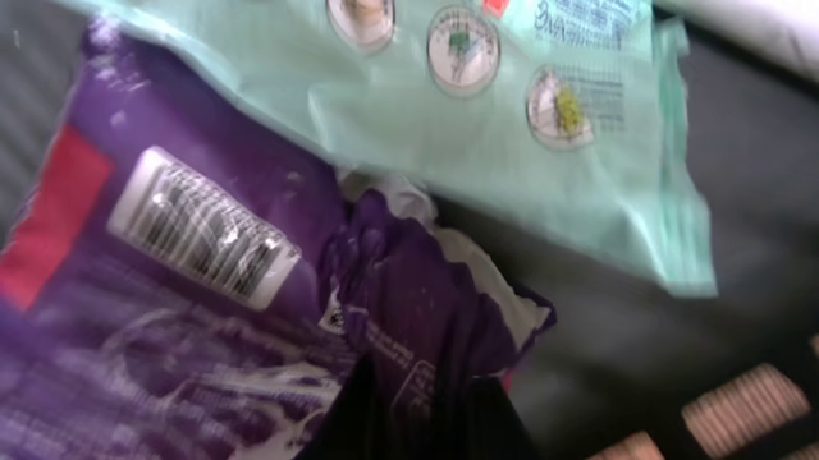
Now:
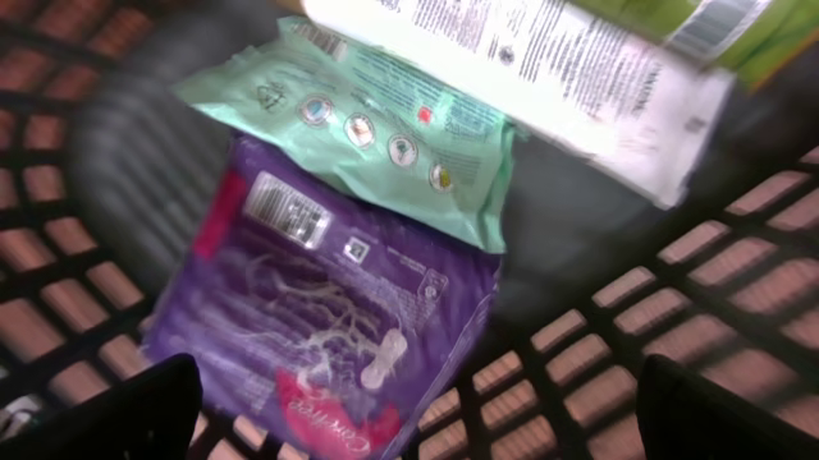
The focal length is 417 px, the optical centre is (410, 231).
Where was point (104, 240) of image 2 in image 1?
out of view
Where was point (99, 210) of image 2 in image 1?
out of view
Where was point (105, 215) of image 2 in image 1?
out of view
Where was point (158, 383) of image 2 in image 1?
on the gripper
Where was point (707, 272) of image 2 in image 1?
out of view
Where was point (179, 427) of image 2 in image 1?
on the gripper
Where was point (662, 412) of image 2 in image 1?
on the gripper
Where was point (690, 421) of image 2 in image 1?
on the gripper
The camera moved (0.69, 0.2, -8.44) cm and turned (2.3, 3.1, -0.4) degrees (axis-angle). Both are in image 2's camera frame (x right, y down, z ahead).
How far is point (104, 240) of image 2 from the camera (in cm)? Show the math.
In image 1: out of view, so can't triangulate
Depth by eye ≈ 21.8 cm
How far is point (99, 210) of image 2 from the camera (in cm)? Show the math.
In image 1: out of view, so can't triangulate
Depth by eye ≈ 21.7 cm
